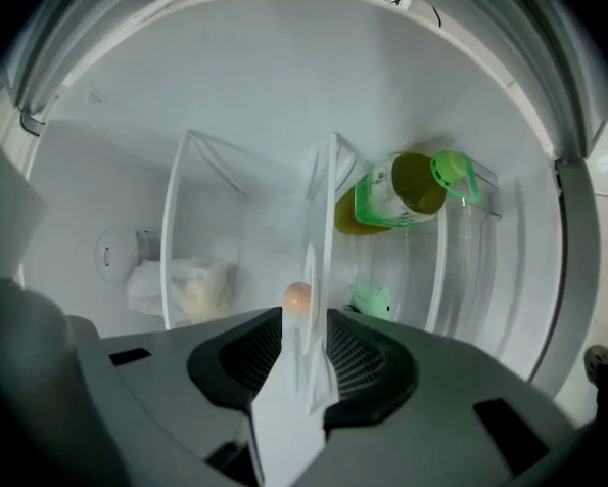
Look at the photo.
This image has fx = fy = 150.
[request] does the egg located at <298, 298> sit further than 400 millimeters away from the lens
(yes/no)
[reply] no
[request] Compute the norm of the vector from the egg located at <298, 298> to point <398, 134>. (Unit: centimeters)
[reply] approx. 24.1 centimeters
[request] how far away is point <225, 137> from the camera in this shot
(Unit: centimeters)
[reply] approx. 17.8 centimeters
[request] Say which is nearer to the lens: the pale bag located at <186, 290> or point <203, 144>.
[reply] point <203, 144>
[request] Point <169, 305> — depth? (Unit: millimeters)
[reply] approx. 158 millimeters
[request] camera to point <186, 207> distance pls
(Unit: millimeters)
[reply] approx. 400 millimeters
